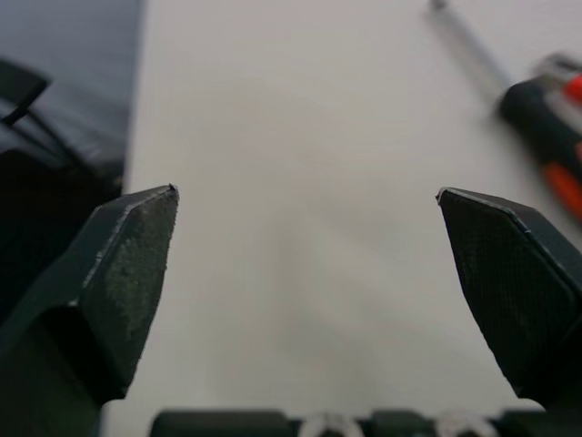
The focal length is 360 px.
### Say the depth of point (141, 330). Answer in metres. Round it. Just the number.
0.07

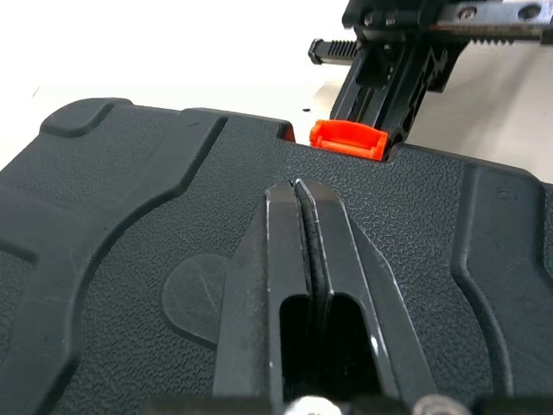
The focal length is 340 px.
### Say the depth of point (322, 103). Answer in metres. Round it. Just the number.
0.22

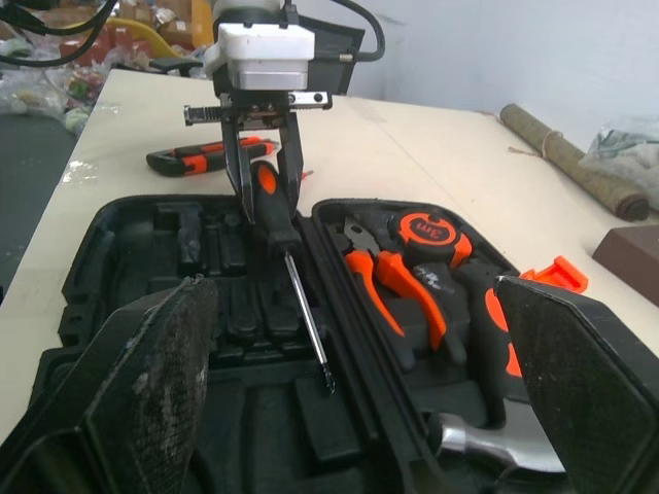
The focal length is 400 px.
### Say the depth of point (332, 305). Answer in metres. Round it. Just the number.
0.24

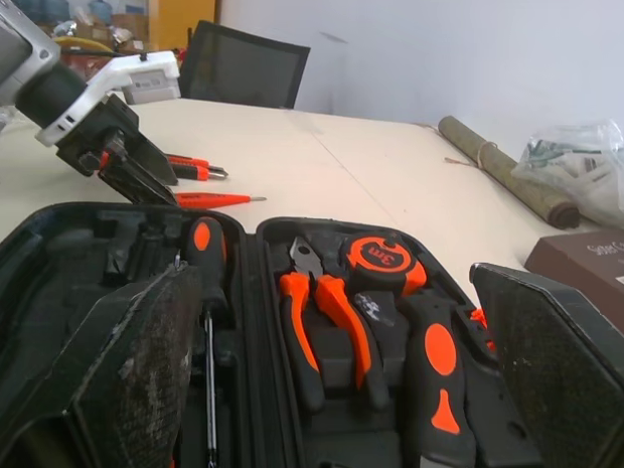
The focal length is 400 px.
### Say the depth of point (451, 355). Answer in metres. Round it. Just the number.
0.23

